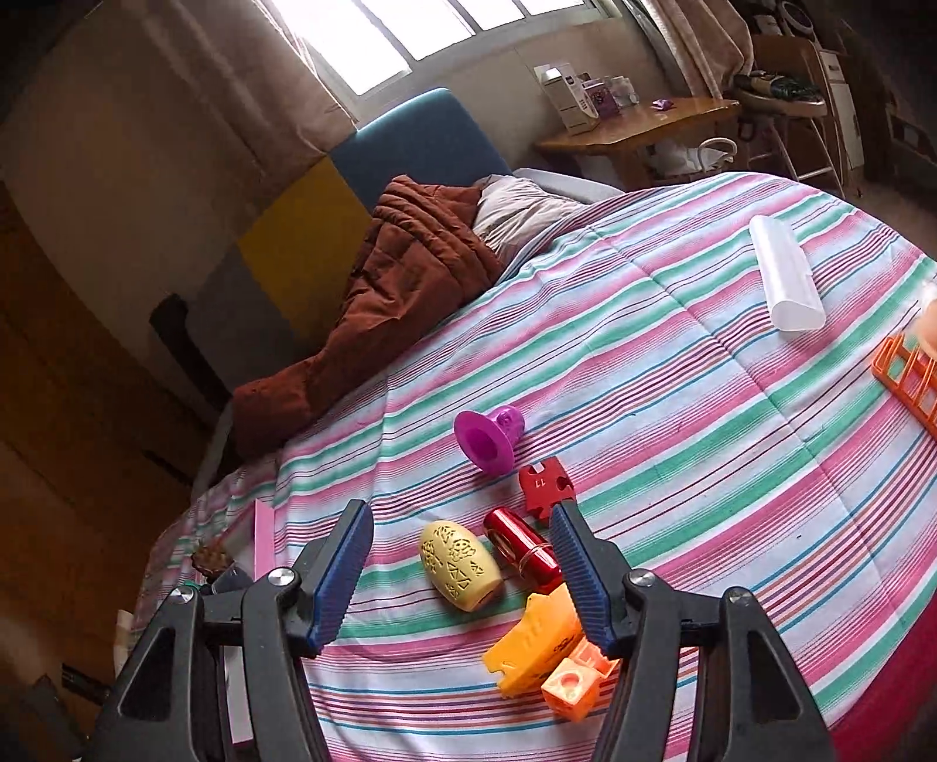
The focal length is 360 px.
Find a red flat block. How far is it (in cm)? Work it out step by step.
Location: (546, 485)
Endpoints: (524, 499), (573, 483)
Size in pixels = √((573 − 524)² + (499 − 483)²) = 52 px
True size ≈ 3.4 cm
Depth = focal length × true size / size in pixels = 360 × 3.4 / 52 = 23.5 cm
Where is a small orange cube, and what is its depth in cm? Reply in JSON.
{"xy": [571, 695], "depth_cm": 11.4}
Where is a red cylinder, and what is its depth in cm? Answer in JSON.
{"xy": [523, 548], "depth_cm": 19.8}
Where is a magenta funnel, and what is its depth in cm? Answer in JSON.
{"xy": [488, 437], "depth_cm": 26.1}
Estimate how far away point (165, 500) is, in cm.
101.9
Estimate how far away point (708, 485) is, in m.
0.175
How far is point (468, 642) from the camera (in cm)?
19.6
